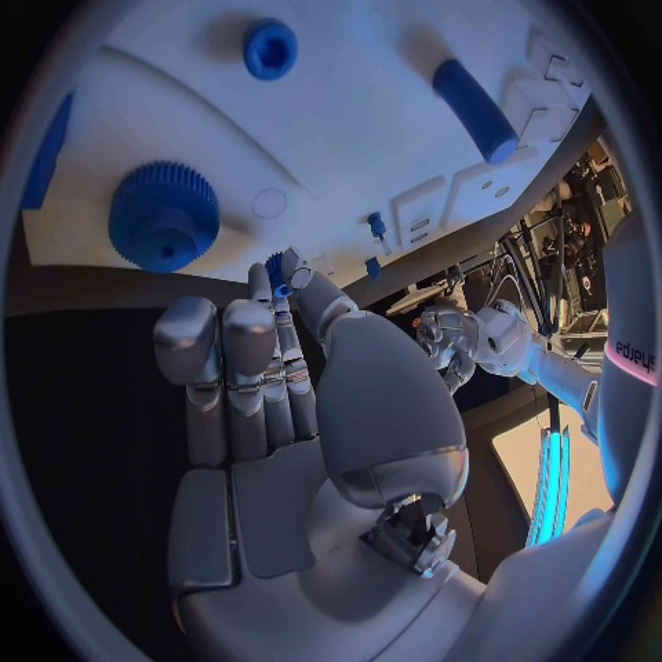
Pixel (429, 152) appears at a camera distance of 93 mm.
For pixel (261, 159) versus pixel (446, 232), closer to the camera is pixel (261, 159).
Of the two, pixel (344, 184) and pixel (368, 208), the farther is pixel (368, 208).
